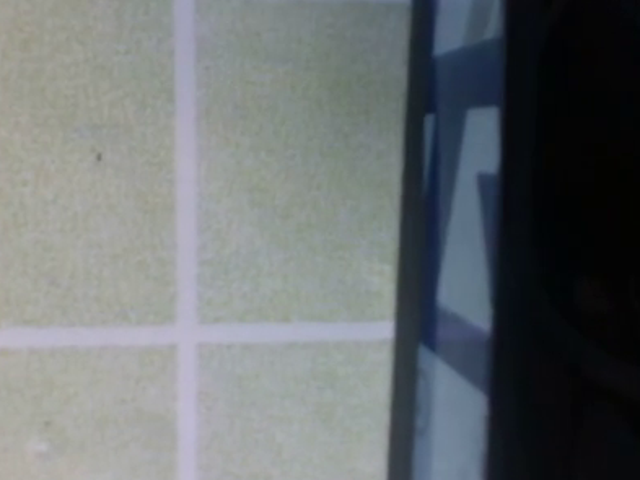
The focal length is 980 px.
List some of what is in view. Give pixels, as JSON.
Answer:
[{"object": "glasses case", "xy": [453, 292]}]

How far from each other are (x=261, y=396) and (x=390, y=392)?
20 mm

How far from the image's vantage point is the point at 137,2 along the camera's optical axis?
0.445 ft

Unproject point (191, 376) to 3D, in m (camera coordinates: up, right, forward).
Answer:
(-0.020, -0.019, 0.142)

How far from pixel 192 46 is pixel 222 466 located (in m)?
0.060

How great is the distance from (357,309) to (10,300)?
1.92 inches

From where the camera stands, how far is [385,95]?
142 mm

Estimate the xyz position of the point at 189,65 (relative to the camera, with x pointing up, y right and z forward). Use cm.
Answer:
(2.4, -1.8, 13.8)

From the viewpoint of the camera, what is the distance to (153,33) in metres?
0.136

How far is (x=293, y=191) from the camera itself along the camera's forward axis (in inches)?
5.57

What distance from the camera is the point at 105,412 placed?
0.140 meters

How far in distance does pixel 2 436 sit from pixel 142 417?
0.019 metres

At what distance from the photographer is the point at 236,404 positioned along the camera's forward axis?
143mm

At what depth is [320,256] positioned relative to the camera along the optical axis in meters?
0.143

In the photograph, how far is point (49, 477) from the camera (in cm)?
14.0
